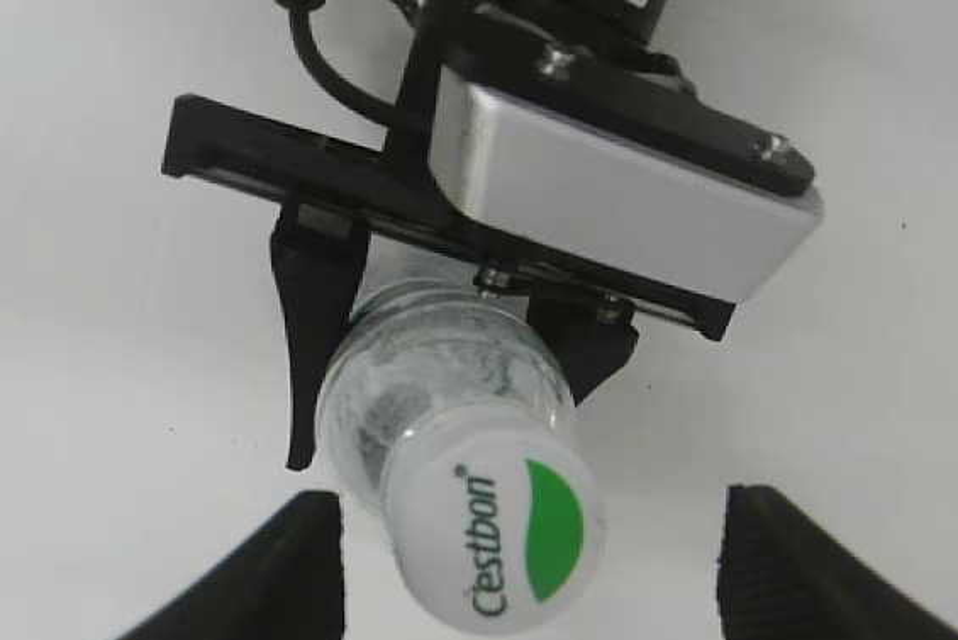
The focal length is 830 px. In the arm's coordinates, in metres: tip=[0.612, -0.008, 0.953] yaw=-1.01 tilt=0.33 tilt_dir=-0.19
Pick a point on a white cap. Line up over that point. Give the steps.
White cap: at (495, 540)
Going straight down, the gripper lands at: (539, 550)
Gap right in the image ≈ -0.008 m
Gap up in the image ≈ 0.006 m
Image right, in the arm's axes = (cos(yaw), sin(yaw)) = (cos(-1.01), sin(-1.01)) = (0.532, -0.847)
Image up, in the arm's axes = (-sin(yaw), cos(yaw)) = (0.847, 0.532)
Move = gap right × image right + gap up × image up = -0.008 × (0.532, -0.847) + 0.006 × (0.847, 0.532) = (0.001, 0.010) m
Goal = tip + move = (0.612, -0.008) + (0.001, 0.010) = (0.613, 0.002) m
Distance to move = √(0.001² + 0.010²) = 0.010 m
Already lined up (within 0.02 m)? 0.010 < 0.02, so yes
